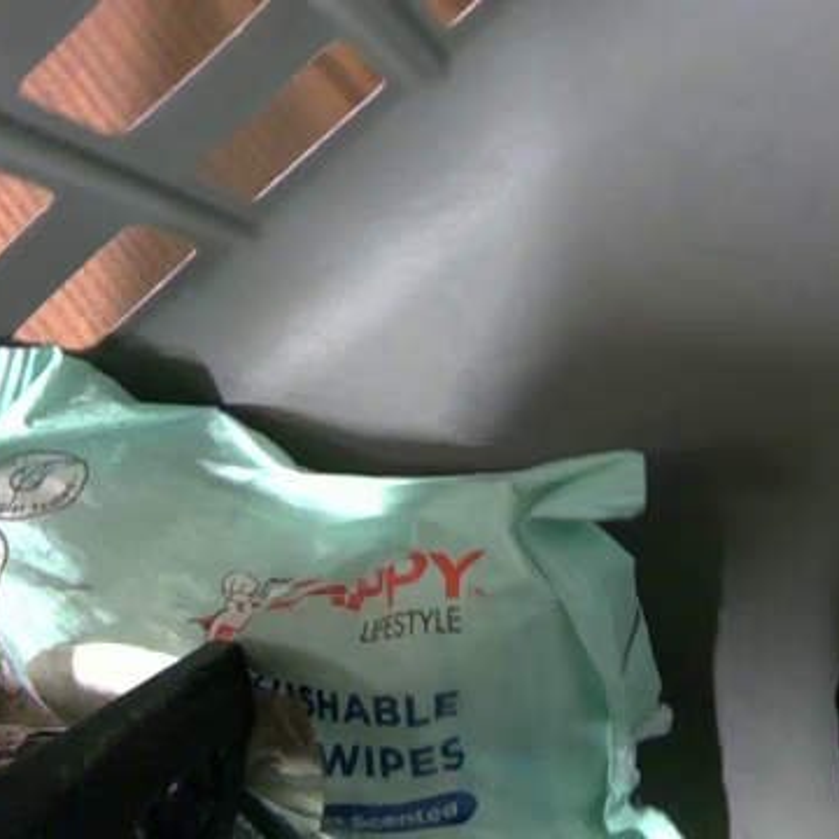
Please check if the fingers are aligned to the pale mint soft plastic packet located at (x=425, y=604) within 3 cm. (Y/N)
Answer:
Y
